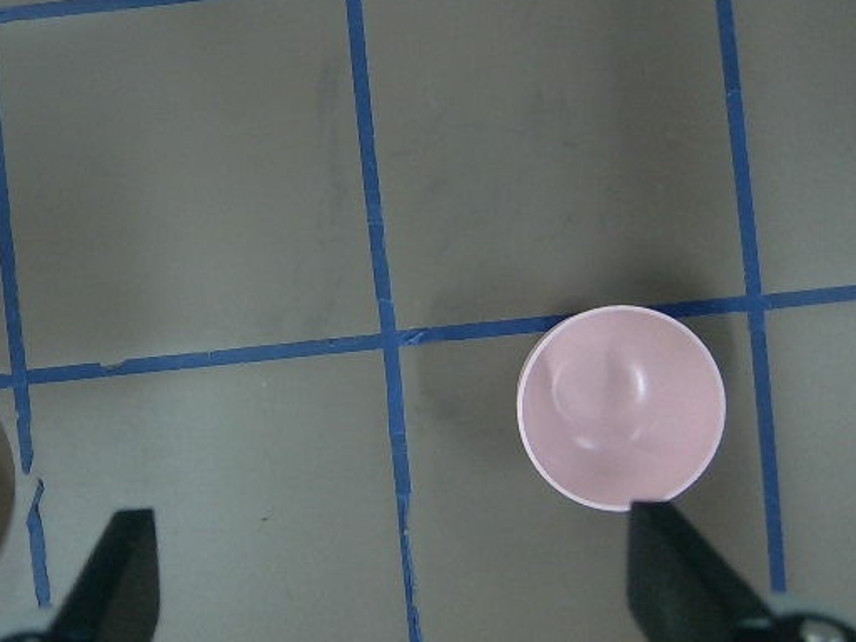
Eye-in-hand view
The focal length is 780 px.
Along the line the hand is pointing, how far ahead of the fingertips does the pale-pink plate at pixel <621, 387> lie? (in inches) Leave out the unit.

13.0

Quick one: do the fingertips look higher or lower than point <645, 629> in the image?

higher

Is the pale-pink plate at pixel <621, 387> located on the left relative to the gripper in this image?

no

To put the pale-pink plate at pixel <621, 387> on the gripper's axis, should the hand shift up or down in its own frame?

down

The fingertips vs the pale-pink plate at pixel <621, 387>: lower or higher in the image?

lower

